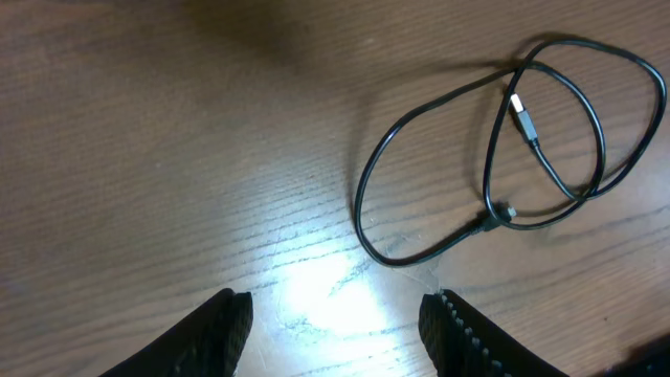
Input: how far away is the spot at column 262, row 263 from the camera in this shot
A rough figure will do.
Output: 22 cm
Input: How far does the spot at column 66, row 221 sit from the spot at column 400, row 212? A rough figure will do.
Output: 20 cm
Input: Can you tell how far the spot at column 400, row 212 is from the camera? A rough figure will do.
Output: 23 cm
